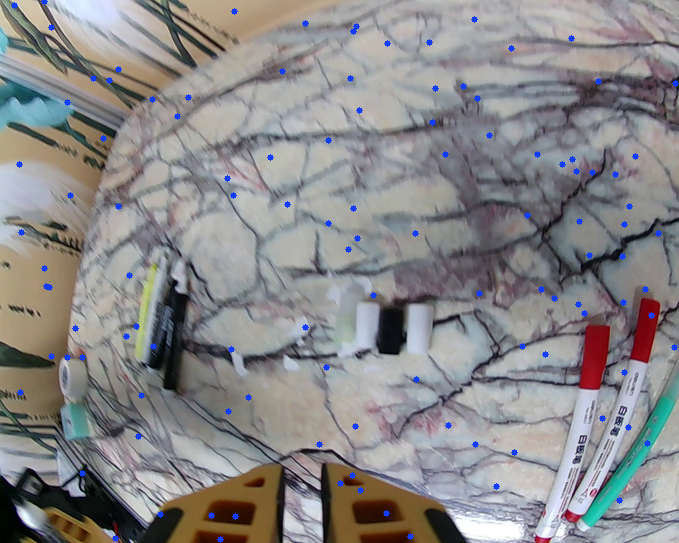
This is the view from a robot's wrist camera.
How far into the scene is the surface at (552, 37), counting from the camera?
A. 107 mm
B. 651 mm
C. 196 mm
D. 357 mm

C.

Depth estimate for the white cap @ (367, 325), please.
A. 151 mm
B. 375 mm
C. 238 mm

C.

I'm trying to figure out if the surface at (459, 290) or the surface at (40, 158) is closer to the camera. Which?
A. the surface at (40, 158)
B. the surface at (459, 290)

B.

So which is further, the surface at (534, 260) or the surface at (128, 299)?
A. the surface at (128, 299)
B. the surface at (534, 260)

A.

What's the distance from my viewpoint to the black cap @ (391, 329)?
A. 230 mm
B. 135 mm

A.

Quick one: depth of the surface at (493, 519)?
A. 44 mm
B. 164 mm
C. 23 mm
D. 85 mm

B.

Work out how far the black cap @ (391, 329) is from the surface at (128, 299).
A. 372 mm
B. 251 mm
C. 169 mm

A.

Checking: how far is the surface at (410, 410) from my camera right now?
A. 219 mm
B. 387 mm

A.

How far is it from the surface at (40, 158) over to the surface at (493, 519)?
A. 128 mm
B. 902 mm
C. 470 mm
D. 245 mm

B.

